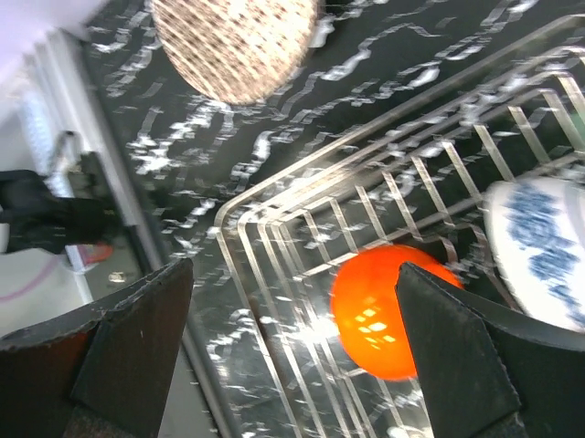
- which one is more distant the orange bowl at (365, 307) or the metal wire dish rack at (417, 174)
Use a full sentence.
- Of the orange bowl at (365, 307) and the metal wire dish rack at (417, 174), the one sitting further away is the metal wire dish rack.
